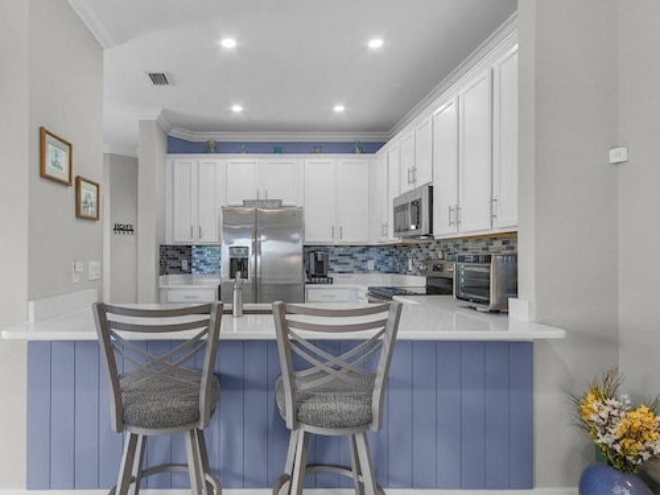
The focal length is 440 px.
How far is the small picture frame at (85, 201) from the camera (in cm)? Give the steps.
Opposite edges: (87, 179), (87, 220)
Actual size ≈ 26.6 cm
Size in the image = 220 - 179 = 41 px
Distance from the camera = focal length × actual size / size in the image = 440 × 26.6 / 41 = 285.5 cm
